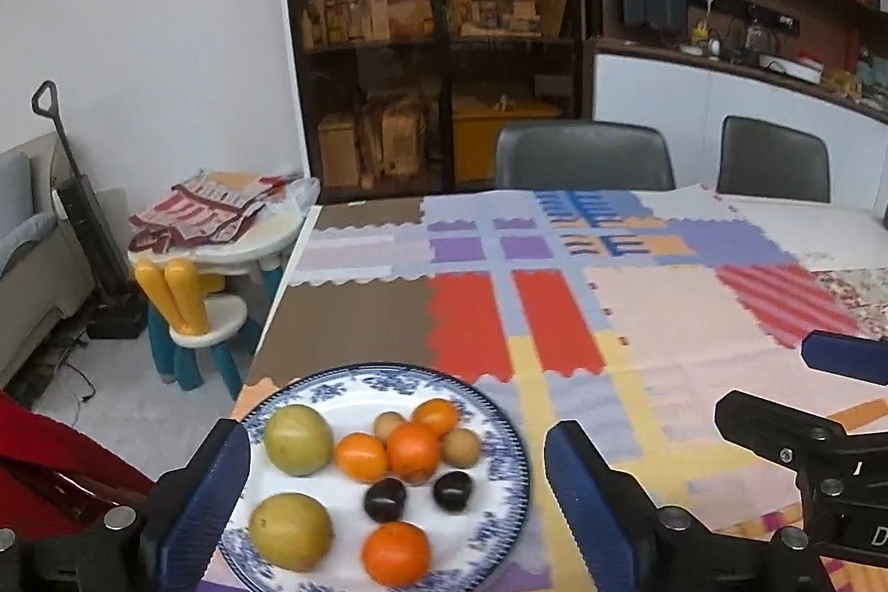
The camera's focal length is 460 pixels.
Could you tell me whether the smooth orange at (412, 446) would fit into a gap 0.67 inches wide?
No.
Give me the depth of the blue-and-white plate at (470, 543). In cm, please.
24.4 centimetres or so.
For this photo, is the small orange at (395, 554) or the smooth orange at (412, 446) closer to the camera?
That's the small orange.
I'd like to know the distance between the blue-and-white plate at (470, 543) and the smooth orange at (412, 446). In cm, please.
Best guess: 7.2 centimetres.
